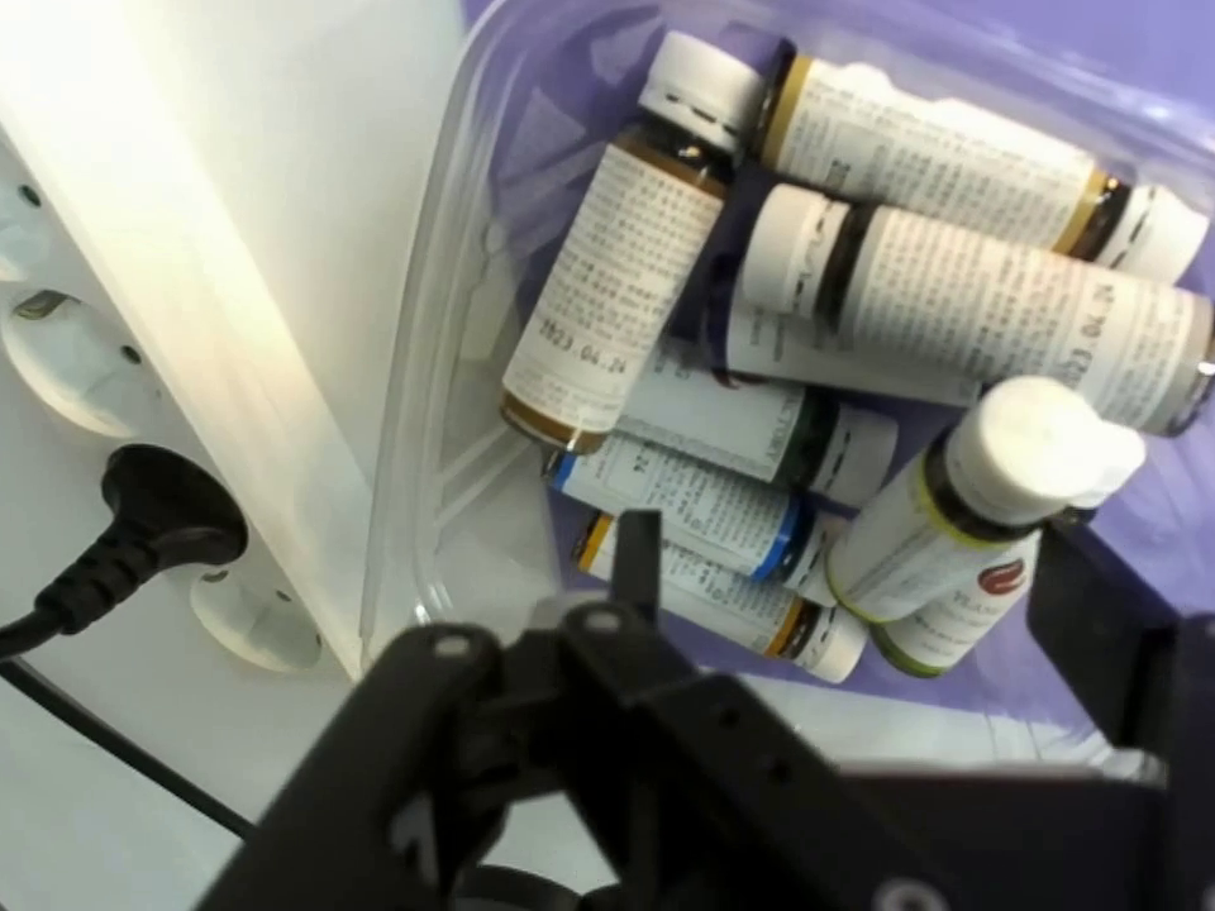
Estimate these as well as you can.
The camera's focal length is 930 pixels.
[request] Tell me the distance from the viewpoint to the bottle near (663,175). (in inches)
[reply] About 6.3 inches.
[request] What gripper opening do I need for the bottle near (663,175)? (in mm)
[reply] About 23 millimetres.
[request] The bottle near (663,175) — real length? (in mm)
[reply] It's 77 millimetres long.
